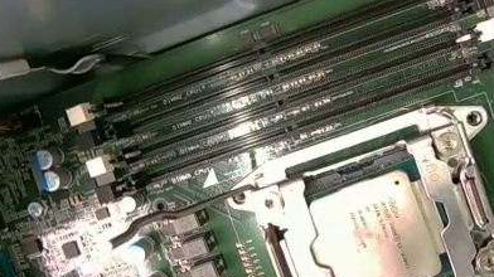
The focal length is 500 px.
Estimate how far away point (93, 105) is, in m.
0.183
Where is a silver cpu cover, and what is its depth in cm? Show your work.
Location: (366, 239)
Edges: (274, 262), (484, 192)
Size in pixels = √((484 - 274)² + (262 - 192)²) = 221 px
Real size ≈ 8.3 cm
Distance from the camera = focal length × real size / size in pixels = 500 × 8.3 / 221 = 18.8 cm
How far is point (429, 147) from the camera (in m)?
0.180
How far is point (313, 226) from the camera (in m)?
0.185
